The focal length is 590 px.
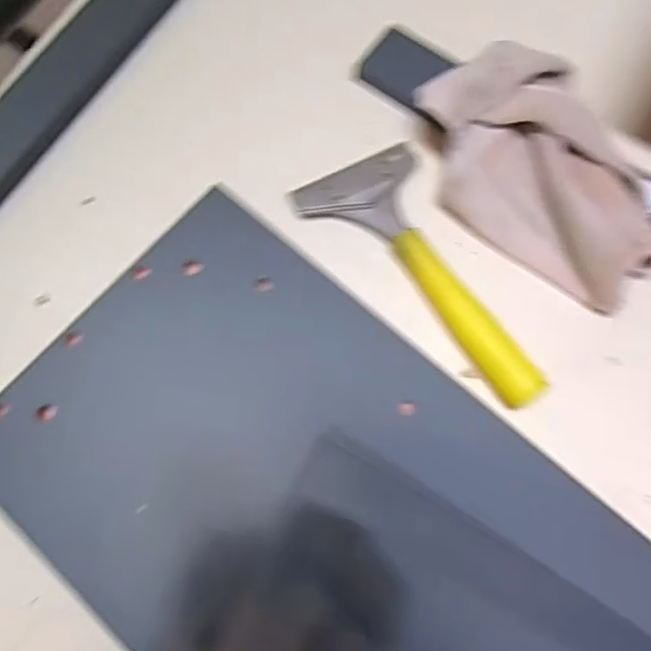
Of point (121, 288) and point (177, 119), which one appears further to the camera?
point (177, 119)

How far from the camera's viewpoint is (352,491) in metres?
0.362

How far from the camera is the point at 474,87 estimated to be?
1.372 ft

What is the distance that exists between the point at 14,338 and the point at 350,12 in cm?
37.3

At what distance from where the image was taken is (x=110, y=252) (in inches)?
17.40

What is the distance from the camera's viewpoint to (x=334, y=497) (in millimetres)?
359

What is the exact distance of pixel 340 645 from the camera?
0.884 ft

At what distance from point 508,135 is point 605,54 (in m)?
0.150

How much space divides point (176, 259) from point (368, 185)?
0.496ft

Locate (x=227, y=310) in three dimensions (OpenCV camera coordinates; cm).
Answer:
(-6.8, -1.1, 40.5)

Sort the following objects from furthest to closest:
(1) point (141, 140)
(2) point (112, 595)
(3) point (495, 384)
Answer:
1. (1) point (141, 140)
2. (3) point (495, 384)
3. (2) point (112, 595)

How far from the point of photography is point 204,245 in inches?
16.28

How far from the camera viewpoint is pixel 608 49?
48.8 cm

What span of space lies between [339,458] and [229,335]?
0.112 metres

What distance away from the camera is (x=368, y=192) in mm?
435

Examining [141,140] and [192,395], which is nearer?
[192,395]

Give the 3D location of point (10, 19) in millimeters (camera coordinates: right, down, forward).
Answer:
(-566, -549, 1014)

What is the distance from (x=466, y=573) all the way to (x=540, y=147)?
288 millimetres

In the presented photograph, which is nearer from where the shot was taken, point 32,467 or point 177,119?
point 32,467

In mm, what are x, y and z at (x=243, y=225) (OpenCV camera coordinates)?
(-59, -72, 417)

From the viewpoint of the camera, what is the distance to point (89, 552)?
0.368 meters

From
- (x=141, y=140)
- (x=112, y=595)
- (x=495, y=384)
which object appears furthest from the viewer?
(x=141, y=140)

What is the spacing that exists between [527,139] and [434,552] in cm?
28.6
